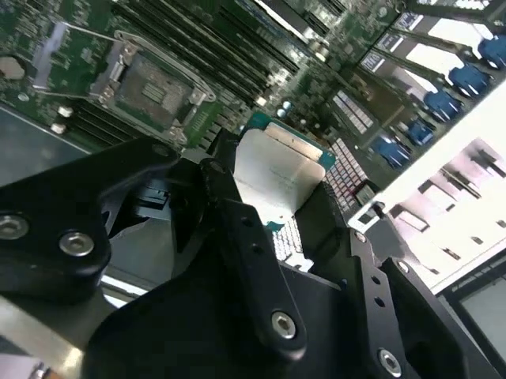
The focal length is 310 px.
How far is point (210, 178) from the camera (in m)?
0.109
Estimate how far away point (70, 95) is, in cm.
29.8
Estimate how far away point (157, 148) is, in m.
0.109
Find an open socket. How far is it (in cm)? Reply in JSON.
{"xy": [149, 91], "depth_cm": 30.0}
